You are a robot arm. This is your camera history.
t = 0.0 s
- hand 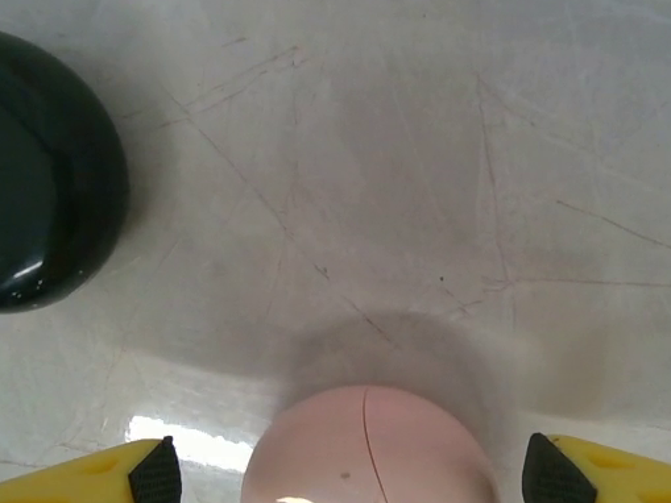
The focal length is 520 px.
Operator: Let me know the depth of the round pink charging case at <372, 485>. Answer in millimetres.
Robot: 86 mm.
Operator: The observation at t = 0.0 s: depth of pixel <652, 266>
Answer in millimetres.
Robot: 92 mm.
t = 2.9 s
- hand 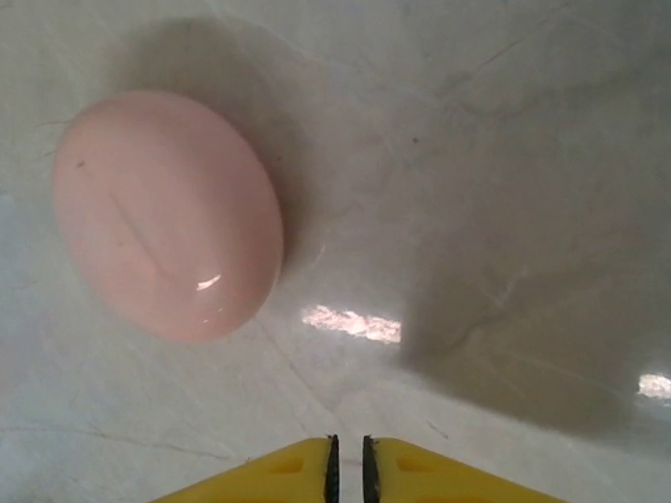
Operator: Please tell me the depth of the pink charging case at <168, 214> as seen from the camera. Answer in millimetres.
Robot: 87 mm.
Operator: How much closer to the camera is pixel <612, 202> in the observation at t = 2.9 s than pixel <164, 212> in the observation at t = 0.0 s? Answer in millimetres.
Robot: 27 mm.
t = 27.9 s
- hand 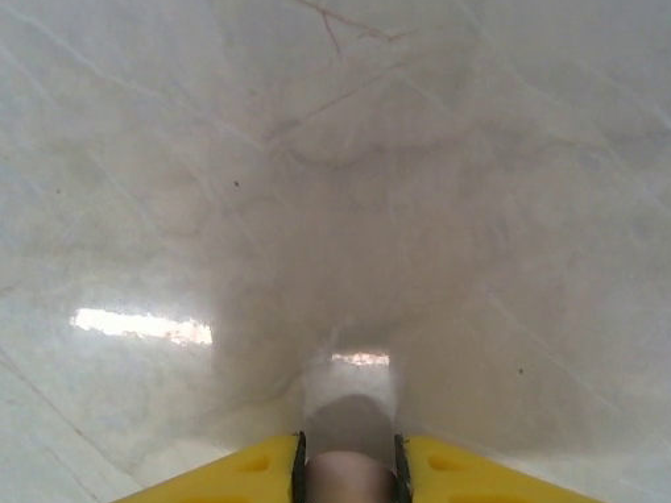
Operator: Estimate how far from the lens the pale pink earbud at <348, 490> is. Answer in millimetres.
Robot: 85 mm.
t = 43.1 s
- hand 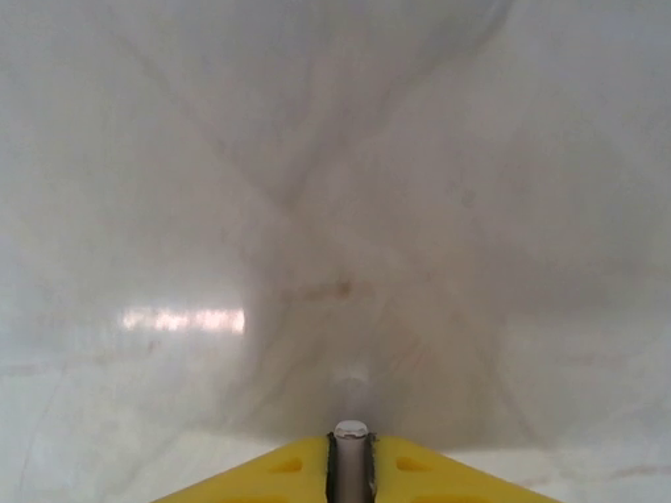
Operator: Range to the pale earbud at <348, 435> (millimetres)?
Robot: 93 mm.
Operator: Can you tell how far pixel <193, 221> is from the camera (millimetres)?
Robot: 80 mm.
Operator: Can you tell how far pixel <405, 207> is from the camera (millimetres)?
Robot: 76 mm.
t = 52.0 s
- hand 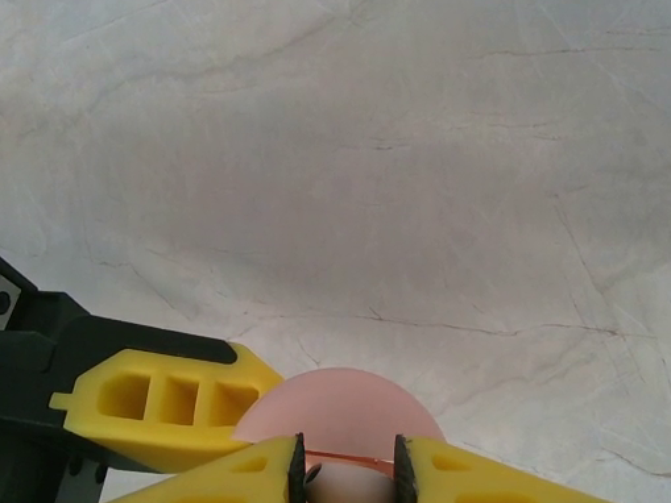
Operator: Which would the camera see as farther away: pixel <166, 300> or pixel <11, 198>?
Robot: Pixel <11, 198>.
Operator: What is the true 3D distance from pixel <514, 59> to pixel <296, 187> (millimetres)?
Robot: 117 mm.
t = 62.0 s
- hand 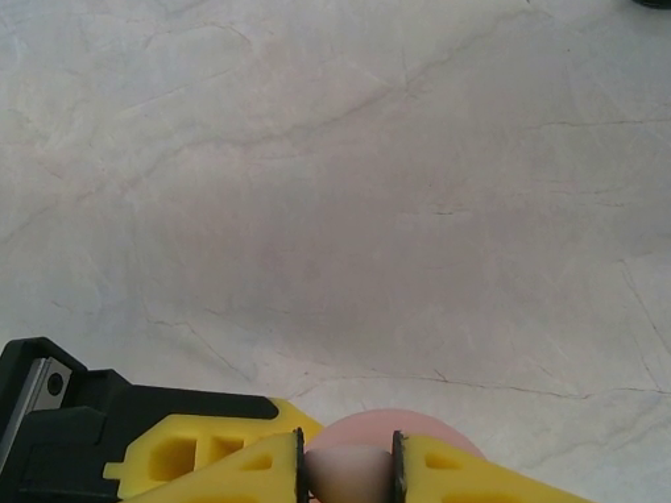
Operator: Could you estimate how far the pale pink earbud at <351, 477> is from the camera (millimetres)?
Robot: 84 mm.
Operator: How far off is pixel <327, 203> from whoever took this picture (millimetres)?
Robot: 288 mm.
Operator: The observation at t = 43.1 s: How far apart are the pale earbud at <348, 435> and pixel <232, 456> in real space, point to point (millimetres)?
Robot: 24 mm.
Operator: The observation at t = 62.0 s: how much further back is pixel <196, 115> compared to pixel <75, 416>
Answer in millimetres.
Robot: 231 mm.
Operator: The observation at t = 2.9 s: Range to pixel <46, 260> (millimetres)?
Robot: 144 mm.
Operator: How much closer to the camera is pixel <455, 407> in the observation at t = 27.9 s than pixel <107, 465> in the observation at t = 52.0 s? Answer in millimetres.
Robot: 57 mm.
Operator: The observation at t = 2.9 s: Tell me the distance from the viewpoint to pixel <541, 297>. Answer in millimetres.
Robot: 85 mm.
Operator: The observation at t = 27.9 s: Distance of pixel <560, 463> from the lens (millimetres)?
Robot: 94 mm.
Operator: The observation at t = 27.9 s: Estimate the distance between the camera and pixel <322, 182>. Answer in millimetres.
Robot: 75 mm.
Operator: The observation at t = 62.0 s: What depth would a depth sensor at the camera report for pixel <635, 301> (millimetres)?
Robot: 208 mm.
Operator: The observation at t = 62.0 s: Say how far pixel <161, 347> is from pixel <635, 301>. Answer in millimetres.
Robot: 267 mm.
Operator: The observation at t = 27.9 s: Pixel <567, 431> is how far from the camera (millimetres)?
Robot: 91 mm.
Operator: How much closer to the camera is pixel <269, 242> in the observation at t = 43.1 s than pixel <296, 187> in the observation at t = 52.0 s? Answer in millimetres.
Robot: 186 mm.
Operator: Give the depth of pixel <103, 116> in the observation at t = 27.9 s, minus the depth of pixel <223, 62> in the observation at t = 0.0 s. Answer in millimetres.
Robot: -21 mm.
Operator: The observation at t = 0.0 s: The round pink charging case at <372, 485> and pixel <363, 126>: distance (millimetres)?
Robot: 62 mm.
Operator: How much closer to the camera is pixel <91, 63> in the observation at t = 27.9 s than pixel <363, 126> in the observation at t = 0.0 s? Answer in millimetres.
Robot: 23 mm.
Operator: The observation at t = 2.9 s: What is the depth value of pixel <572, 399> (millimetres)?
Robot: 89 mm.
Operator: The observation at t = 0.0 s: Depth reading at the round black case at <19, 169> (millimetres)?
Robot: 84 mm.
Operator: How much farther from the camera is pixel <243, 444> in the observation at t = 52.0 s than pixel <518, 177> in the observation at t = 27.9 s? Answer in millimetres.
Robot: 39 mm.
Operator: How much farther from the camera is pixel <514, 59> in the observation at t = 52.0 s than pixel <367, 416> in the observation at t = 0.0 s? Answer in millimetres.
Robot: 134 mm.
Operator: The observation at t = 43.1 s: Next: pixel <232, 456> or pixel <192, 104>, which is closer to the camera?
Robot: Pixel <192, 104>.
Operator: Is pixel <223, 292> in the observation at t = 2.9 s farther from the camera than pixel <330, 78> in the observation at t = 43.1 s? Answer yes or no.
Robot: Yes.
